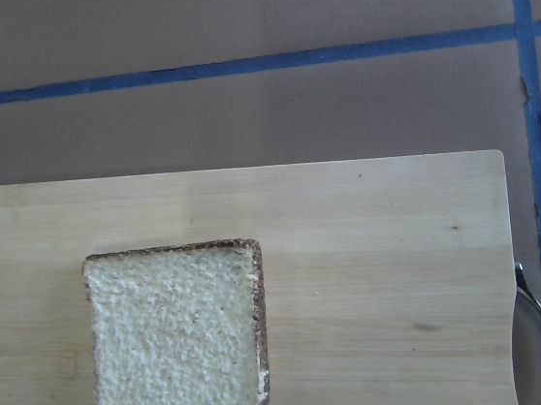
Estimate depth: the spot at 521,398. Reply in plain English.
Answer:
10.0 inches or so.
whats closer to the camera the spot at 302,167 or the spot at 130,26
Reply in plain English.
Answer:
That would be the spot at 302,167.
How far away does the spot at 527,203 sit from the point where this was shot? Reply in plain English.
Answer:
I'd say 10.3 inches.
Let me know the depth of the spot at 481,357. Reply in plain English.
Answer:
Depth: 9.9 inches.
